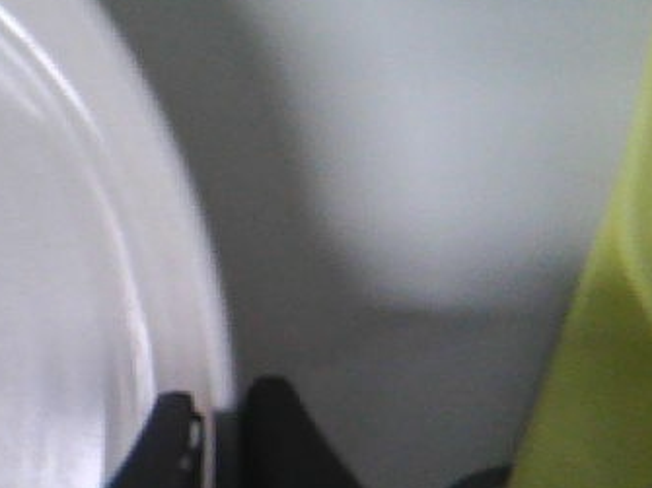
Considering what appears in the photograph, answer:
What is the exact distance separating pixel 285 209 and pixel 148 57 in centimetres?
3.5

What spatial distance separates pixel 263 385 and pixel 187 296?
0.023 m

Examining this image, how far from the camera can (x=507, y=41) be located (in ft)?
0.452

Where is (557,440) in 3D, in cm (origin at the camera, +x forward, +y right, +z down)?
(12.8, 2.9, 2.5)

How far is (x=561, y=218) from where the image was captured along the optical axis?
5.29 inches

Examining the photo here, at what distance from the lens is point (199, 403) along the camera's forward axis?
0.130 m

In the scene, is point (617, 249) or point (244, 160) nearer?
point (617, 249)

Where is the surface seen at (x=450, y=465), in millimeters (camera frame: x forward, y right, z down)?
(136, 17, 30)

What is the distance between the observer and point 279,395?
112 millimetres

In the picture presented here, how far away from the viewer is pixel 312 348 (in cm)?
14.3

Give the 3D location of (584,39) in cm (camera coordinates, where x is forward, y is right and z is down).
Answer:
(13.5, 3.5, -2.8)

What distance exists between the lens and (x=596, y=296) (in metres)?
0.128

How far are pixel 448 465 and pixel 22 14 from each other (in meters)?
0.090

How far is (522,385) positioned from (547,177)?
0.093 ft

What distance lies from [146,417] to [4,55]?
0.224 feet

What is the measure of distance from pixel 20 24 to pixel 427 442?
8.5cm

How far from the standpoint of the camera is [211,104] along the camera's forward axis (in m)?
0.149

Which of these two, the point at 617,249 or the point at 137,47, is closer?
the point at 617,249

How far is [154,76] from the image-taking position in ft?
0.499

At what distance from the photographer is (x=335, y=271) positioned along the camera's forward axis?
14.2cm
